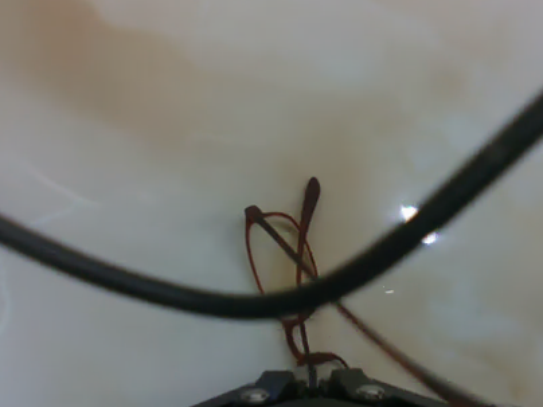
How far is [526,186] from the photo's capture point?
0.279m

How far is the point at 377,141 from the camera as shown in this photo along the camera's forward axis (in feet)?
0.880

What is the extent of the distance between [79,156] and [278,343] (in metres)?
0.115

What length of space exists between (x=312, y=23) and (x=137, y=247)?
120mm

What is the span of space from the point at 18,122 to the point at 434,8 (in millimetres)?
181

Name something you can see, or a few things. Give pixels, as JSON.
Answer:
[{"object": "black cable", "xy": [336, 277]}, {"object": "glasses", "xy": [292, 277]}]

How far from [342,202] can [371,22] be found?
3.13 inches

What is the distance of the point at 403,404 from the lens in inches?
4.98

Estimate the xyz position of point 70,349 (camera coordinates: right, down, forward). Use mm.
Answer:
(-83, 61, 259)

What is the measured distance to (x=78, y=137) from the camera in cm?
25.2

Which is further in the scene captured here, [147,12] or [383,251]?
[383,251]

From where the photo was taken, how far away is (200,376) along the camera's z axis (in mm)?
267

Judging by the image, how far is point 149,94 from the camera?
25.4cm

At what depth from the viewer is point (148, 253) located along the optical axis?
26.0 cm

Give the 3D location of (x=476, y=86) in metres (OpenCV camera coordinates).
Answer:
(0.094, -0.054, 0.272)

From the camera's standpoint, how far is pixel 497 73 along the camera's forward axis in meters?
0.273
